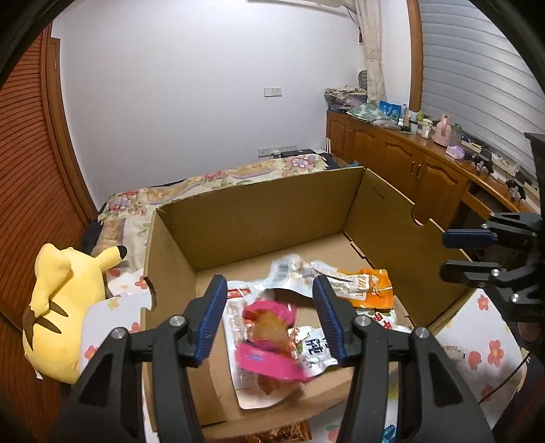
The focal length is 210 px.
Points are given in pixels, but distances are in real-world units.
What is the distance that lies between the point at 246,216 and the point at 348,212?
0.175m

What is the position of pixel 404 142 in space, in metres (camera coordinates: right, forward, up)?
(0.923, 1.150, 0.575)

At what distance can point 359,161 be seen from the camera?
1693 mm

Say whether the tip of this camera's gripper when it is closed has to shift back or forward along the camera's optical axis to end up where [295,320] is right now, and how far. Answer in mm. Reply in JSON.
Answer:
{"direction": "forward", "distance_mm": 102}

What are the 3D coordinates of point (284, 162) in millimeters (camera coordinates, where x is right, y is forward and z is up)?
(83, 1278, 400)

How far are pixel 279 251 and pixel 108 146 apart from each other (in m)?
1.955

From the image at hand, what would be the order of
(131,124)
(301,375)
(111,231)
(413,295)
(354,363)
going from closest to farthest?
1. (354,363)
2. (301,375)
3. (413,295)
4. (111,231)
5. (131,124)

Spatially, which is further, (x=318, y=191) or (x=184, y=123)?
(x=184, y=123)

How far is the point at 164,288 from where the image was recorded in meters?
0.176

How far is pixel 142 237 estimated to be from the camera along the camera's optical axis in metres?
0.769

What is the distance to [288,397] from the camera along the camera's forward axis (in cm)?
16.5

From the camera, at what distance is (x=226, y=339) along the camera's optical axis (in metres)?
0.207

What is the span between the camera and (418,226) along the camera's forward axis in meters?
0.214

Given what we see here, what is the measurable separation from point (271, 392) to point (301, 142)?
2.188m

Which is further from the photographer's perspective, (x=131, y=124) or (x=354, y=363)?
(x=131, y=124)

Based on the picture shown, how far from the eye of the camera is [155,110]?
4.505 ft

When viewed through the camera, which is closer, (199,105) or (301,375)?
(301,375)

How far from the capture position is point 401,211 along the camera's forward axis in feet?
0.782

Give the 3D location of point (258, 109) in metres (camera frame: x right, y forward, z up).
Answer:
(-0.118, 1.701, 1.064)

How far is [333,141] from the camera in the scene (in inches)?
77.64

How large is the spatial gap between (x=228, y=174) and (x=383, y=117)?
1.344m

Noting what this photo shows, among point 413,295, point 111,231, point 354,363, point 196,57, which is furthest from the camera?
point 196,57

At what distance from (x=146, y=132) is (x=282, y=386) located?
1.951 metres

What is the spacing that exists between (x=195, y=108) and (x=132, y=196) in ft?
3.251

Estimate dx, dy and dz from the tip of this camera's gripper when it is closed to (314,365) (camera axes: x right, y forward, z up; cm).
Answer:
(4.5, 5.0, -11.1)

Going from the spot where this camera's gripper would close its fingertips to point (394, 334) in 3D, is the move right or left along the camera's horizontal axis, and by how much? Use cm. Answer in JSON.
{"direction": "right", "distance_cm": 5.2}

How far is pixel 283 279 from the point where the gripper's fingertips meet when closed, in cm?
14.3
